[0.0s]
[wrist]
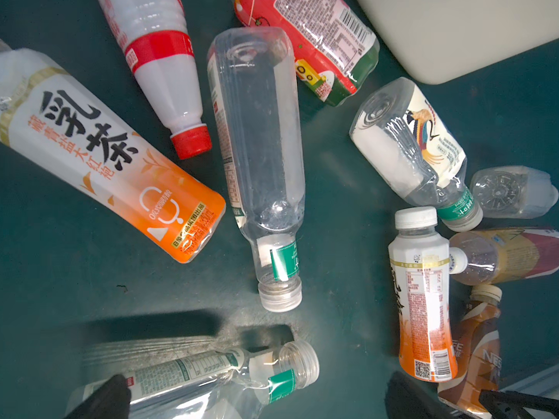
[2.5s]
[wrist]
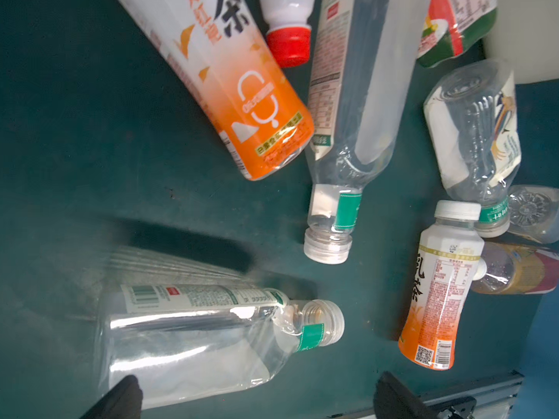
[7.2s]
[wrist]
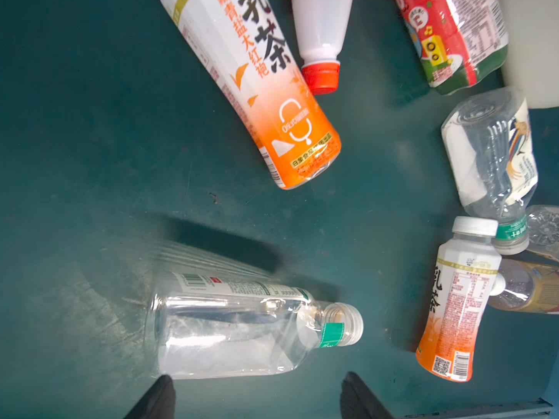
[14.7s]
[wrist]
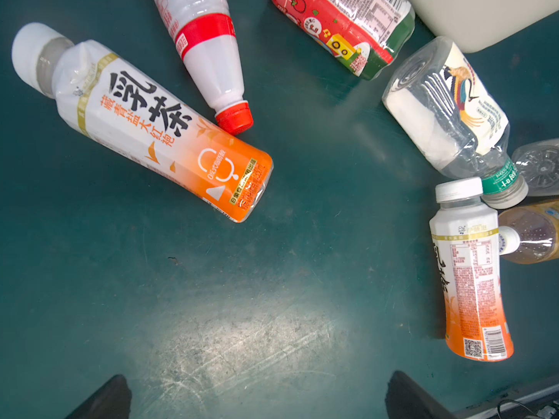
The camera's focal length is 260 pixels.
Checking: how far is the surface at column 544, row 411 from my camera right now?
About 0.376 m
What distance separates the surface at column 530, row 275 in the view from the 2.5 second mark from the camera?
About 0.356 m
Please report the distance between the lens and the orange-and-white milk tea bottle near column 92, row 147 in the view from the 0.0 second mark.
About 0.153 m
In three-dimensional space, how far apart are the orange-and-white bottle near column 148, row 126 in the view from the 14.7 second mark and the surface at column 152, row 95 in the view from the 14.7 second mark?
About 0.021 m
